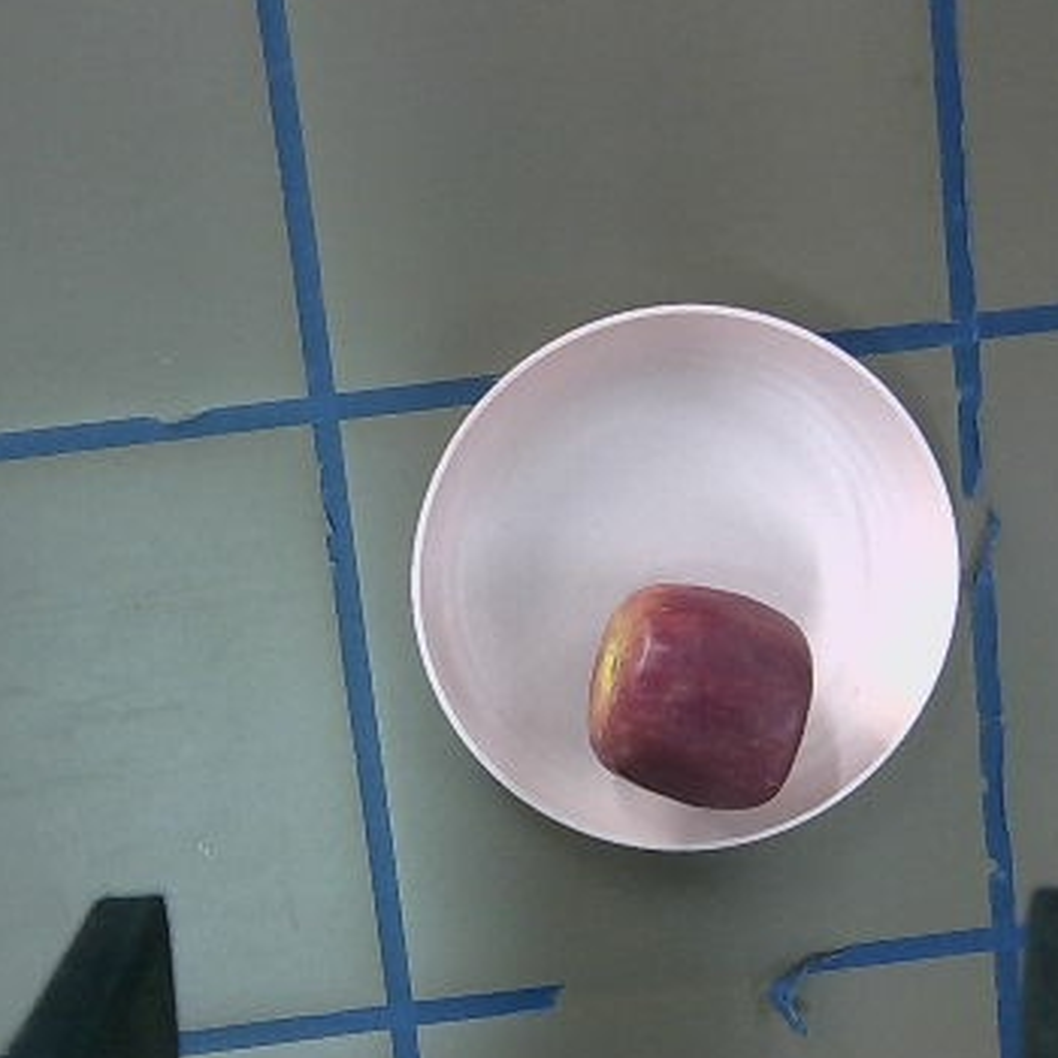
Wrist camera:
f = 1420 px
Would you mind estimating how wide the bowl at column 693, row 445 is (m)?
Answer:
0.193 m
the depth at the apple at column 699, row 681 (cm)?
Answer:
45.6 cm
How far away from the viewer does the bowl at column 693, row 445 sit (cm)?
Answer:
51.6 cm
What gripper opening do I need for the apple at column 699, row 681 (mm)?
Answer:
73 mm
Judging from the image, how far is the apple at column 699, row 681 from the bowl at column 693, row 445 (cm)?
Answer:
10.2 cm
